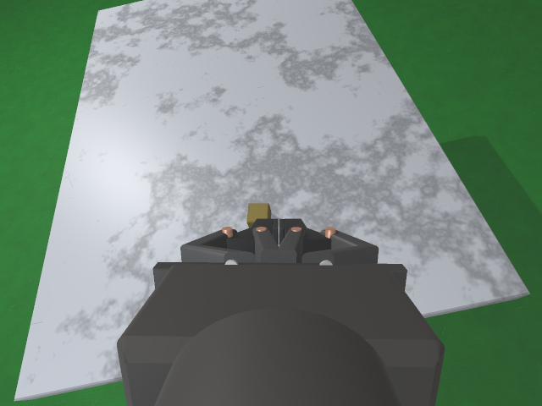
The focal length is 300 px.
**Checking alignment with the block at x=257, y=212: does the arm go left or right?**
left

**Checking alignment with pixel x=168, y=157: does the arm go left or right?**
left

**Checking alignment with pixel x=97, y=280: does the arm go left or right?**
left

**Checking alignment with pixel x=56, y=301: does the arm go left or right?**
left

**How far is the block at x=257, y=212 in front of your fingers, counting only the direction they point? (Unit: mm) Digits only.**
230

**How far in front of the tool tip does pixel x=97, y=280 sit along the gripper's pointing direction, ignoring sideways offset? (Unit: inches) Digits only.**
8.3

